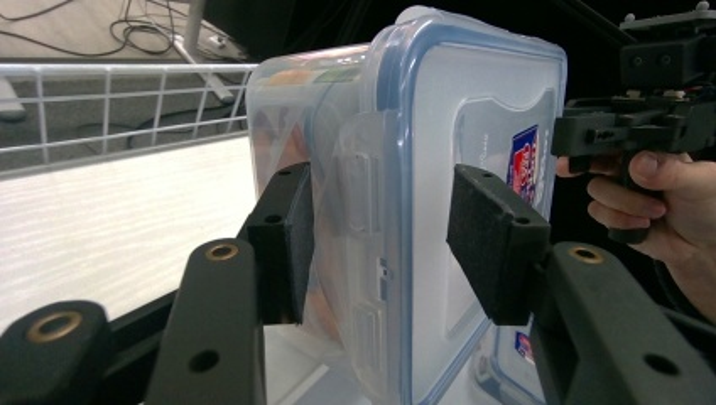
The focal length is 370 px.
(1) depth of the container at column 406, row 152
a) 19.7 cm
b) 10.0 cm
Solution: b)
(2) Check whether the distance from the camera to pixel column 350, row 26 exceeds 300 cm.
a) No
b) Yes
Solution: a)
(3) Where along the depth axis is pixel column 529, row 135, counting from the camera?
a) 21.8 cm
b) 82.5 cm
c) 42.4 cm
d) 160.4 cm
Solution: a)
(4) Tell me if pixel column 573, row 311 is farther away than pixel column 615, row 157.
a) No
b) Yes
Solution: a)
